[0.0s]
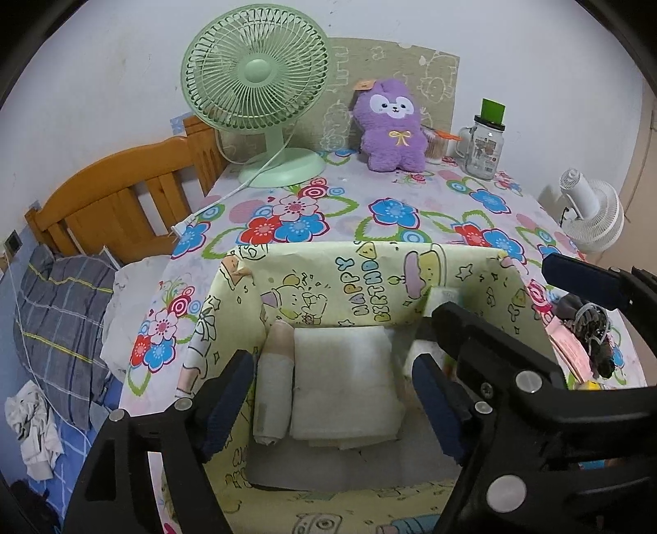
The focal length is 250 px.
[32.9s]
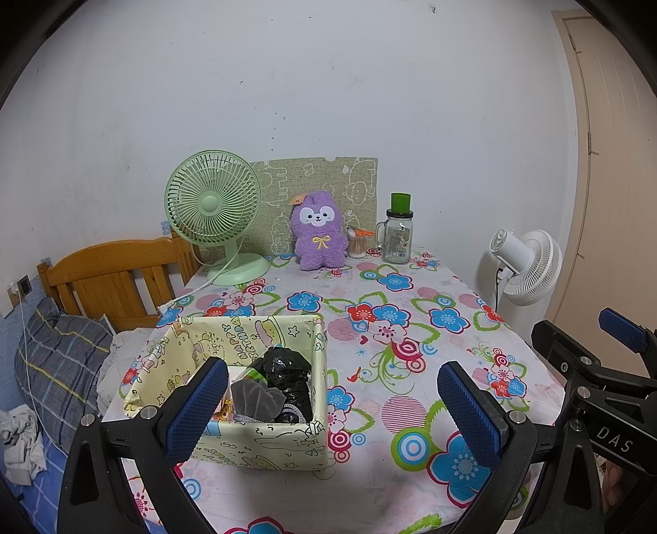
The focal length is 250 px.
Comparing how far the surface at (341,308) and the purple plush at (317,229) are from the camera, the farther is the purple plush at (317,229).
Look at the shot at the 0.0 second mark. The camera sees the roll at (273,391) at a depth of 15.6 cm.
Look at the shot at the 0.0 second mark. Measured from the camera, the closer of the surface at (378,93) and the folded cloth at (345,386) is the folded cloth at (345,386).
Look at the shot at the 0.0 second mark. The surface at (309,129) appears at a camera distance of 49.6 cm.
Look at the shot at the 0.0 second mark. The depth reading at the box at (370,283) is 16.8 cm.
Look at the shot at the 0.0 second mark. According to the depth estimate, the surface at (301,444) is 15.3 cm from the camera.
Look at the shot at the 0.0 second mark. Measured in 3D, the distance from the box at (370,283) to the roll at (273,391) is 9.7 cm.
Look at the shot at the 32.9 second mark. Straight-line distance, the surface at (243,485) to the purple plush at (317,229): 56.2 cm.
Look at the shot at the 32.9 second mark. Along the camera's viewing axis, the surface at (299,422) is 21.7 cm out.
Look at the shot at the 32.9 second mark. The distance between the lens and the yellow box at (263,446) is 17.5 cm.
